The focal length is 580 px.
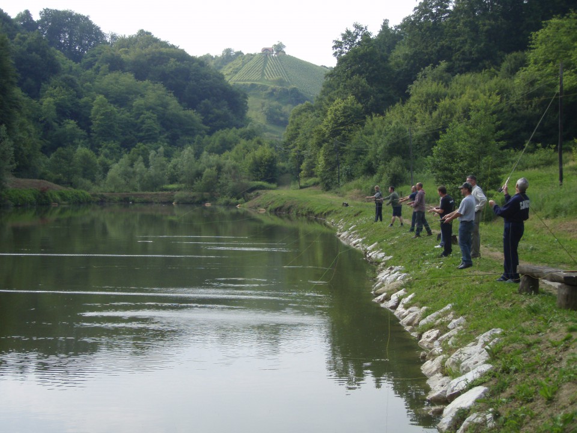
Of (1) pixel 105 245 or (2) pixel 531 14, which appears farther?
(2) pixel 531 14

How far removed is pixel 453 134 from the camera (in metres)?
29.7

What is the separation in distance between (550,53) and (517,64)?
13.1 m

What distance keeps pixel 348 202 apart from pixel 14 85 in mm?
40907

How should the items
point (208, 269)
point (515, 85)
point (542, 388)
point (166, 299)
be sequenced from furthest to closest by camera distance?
point (515, 85) → point (208, 269) → point (166, 299) → point (542, 388)

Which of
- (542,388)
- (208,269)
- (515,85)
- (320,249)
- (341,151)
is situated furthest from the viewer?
(341,151)

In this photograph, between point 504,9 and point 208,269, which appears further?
point 504,9

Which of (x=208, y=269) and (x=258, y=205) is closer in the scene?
(x=208, y=269)

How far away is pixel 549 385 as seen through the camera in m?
6.69

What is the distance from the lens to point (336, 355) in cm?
1107

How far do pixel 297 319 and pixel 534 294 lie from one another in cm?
562

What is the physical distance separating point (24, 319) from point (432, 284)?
9.60 m

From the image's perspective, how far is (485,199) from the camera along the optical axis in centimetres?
1380

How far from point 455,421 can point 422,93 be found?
55083mm

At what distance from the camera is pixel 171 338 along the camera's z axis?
1204 centimetres

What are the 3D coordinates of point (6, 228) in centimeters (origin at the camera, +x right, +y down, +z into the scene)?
(-1784, 78, 3684)

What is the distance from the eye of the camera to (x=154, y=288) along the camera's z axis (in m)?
17.5

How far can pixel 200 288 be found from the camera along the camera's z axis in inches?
690

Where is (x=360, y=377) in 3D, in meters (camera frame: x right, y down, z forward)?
(1.23, 2.74, 9.93)

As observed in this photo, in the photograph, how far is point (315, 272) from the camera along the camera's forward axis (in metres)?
20.9

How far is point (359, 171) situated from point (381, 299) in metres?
43.1

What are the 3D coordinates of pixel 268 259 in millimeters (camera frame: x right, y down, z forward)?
(-810, 1781, 24109)

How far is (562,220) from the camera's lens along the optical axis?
70.0ft
